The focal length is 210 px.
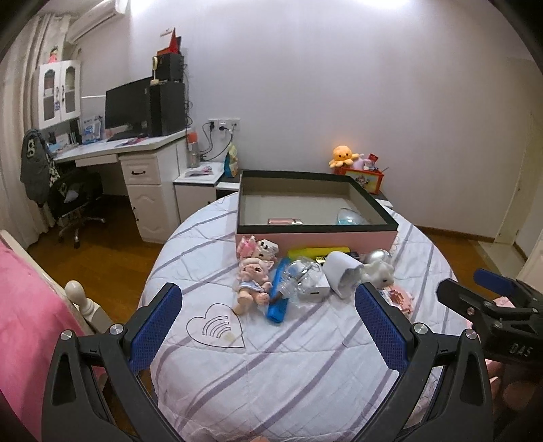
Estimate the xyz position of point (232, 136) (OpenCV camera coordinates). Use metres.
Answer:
(-0.251, -0.639, 1.430)

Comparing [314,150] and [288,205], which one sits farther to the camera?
[314,150]

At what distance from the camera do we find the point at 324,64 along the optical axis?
1.090m

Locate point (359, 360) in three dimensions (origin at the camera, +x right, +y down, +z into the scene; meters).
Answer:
(0.103, 0.151, 0.179)

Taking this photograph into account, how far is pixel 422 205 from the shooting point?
155.6 centimetres

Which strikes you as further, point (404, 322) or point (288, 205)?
point (288, 205)

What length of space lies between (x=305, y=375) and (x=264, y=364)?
43mm

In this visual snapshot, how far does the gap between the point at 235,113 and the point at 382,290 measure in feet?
4.807

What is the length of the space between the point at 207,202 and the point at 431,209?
2.000 metres

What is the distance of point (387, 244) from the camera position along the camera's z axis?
0.336m

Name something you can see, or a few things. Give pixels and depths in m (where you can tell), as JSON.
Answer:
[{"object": "monitor", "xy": [127, 109], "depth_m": 1.191}, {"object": "chair", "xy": [75, 201]}, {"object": "doll", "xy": [253, 281], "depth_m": 0.247}, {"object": "rose-gold case", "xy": [284, 221]}, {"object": "striped white cover", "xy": [288, 357], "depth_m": 0.187}, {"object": "clear blue dome", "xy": [351, 218]}]

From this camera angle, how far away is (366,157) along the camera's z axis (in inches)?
55.88

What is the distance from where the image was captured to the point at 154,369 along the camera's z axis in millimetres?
165

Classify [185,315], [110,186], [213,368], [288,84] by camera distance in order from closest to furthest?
[213,368], [185,315], [288,84], [110,186]

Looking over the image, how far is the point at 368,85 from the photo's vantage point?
1122 mm

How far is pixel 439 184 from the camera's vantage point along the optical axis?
141.8 cm

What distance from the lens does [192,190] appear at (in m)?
1.286

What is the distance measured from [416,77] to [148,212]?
221.7 cm
